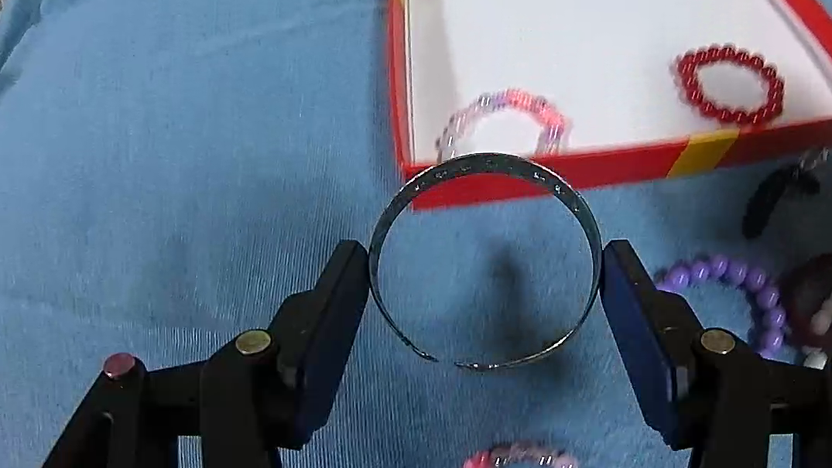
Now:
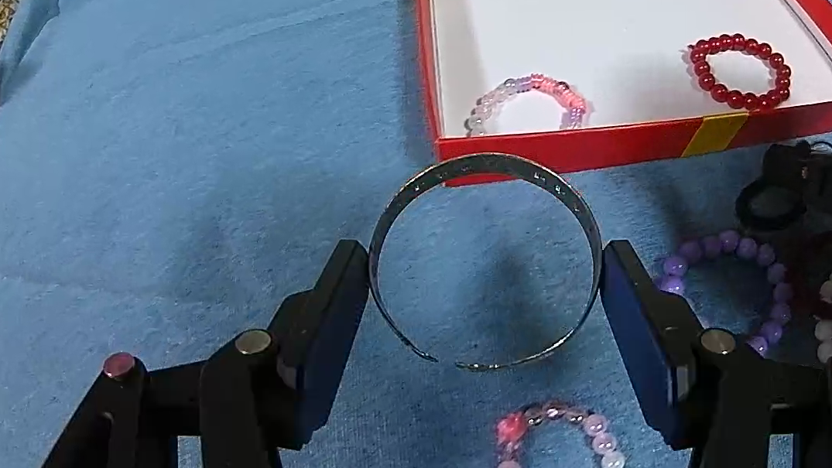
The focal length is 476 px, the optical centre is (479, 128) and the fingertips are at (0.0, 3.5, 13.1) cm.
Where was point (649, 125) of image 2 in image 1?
[633, 143]
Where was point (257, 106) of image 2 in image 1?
[227, 121]
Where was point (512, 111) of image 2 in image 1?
[487, 128]
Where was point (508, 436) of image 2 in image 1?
out of view
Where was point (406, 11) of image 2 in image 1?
[381, 22]
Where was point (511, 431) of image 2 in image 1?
out of view
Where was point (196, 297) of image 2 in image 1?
[161, 321]
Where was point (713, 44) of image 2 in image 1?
[703, 55]
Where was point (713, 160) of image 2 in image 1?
[700, 180]
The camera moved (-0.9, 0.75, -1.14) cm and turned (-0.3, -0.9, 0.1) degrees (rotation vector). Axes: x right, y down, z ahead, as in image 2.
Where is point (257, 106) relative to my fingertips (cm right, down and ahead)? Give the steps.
Same point in image 1: (227, 121)
Lens distortion: too large to triangulate
Estimated depth ~ 23.9 cm
Right of the camera ~ -12.1 cm
Down from the camera ~ -1.2 cm
From the fingertips = (right, down, depth) - fingertips = (-12.1, -1.2, 23.9) - (0.0, 3.5, 13.1) = (-12.1, -4.7, 10.8) cm
Would closing now pinch that exact spot? no
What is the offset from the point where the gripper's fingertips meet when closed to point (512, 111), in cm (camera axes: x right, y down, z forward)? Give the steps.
Same point in image 1: (487, 128)
Lens distortion: small
With the camera's turn undone = (487, 128) rotated by (0.3, 0.9, -0.1) degrees = (494, 125)
Parallax in x = 494 - 512 = -18 px
Pixels from centre = 494 - 479 = 15 px
Depth = (focal length * move right - pixels from centre * move ahead) / parallax = (476 * (-0.9) - 15 * (-1.14)) / (-18) = (-428.4 - (-17.1)) / (-18) = -411.3 / (-18) = 22.9 cm
Right of the camera = (x - centre x) * depth / focal length = (512 - 479) * 22.9 / 476 = 1.6 cm
Down from the camera = (y - centre y) * depth / focal length = (111 - 128) * 22.9 / 476 = -0.8 cm
From the fingertips = (right, down, depth) - fingertips = (1.6, -0.8, 22.9) - (0.0, 3.5, 13.1) = (1.6, -4.3, 9.8) cm
Would closing now pinch that exact spot? no
